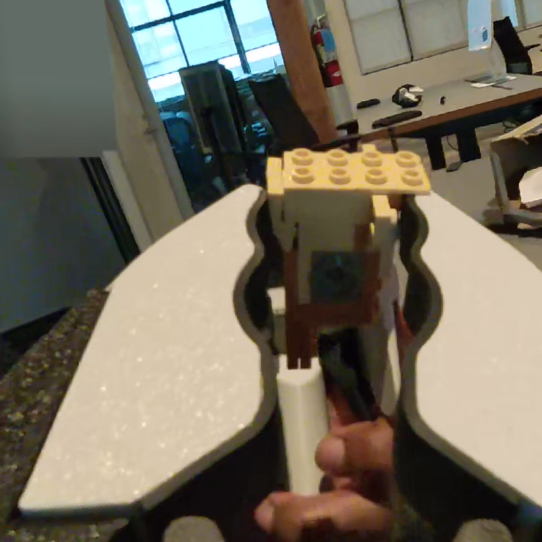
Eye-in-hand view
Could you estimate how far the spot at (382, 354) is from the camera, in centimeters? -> 20.5 cm
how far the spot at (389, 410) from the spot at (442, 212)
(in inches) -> 4.4 in
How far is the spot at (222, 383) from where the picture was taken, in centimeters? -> 8.0 cm
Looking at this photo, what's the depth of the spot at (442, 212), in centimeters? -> 11.2 cm
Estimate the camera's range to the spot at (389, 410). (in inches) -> 8.0 in
